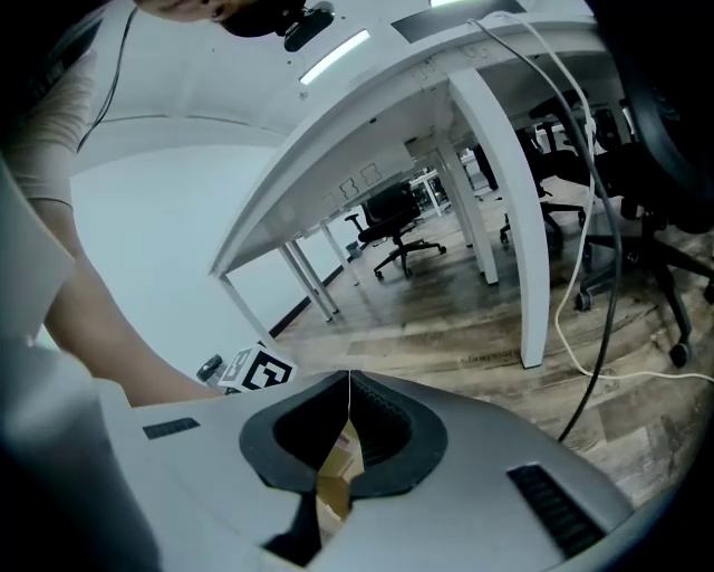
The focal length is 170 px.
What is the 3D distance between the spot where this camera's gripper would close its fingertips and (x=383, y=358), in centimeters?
65.8

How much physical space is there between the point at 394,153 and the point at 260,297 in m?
1.713

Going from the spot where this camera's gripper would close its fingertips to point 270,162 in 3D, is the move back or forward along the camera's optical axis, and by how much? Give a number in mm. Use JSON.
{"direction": "forward", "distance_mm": 200}

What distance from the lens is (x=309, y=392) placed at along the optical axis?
76 mm

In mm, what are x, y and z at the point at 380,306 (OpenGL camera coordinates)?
(172, -128, -1107)

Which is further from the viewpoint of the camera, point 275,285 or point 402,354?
point 275,285

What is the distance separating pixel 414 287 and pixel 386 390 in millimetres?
1083

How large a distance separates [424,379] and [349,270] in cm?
134.2

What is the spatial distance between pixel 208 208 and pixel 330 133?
1.901 metres

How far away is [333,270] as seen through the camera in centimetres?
267.2

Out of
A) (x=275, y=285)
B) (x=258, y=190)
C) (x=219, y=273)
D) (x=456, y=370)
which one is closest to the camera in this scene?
(x=258, y=190)

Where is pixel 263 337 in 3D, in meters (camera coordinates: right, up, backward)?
(-0.524, -0.289, -0.880)

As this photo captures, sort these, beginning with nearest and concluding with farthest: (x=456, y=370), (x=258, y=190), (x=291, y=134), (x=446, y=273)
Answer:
(x=291, y=134)
(x=258, y=190)
(x=456, y=370)
(x=446, y=273)

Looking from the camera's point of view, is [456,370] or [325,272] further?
[325,272]

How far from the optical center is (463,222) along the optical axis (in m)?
1.124

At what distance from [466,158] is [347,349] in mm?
3308

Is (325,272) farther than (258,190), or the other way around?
(325,272)

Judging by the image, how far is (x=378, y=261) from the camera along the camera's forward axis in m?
2.134

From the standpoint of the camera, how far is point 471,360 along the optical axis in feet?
1.537

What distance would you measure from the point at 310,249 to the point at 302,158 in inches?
86.92

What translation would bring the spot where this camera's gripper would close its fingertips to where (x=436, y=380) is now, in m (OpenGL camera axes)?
(0.274, -0.251, -0.374)

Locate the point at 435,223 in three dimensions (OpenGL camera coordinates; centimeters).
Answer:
(125.5, 99.1, -239.5)

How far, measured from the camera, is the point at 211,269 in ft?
2.300

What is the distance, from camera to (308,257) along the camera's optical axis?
7.671 feet

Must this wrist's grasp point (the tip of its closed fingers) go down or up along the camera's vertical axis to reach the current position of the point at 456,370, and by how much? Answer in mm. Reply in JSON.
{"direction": "down", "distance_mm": 217}

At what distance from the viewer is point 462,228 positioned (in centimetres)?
114.9

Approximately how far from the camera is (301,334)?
1.365 metres
